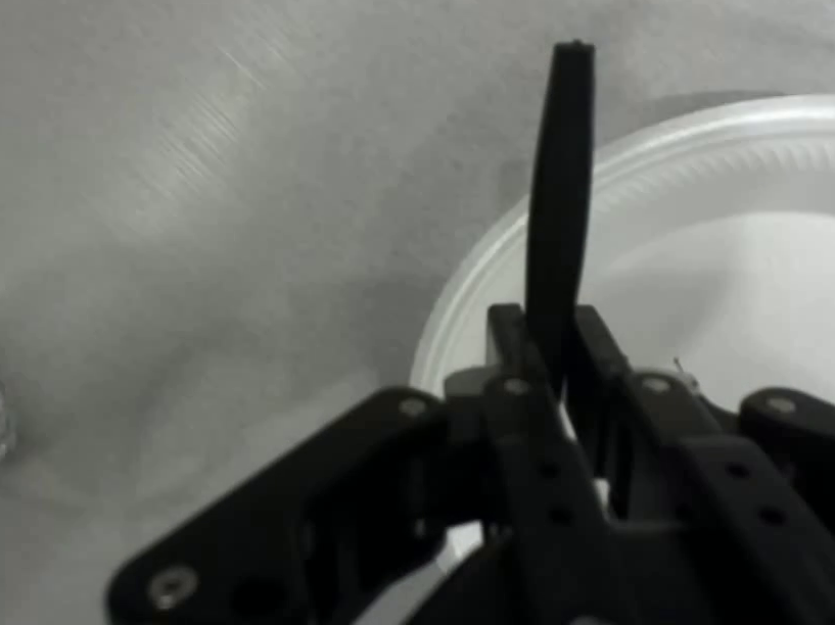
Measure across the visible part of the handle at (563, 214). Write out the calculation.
Real span ~ 1.1 cm
Edges: (528, 212), (589, 217)
Span in the image = sqrt((589 - 528)**2 + (217 - 212)**2) = 61 px
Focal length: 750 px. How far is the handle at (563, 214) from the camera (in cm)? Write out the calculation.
Distance from the camera = focal length * real span / span in the image = 750 * 1.1 / 61 = 13.5 cm
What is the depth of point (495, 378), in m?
0.132
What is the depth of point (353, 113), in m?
0.249
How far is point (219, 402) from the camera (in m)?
0.295
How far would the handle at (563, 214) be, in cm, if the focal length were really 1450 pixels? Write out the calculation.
Distance from the camera = focal length * real span / span in the image = 1450 * 1.1 / 61 = 26.1 cm
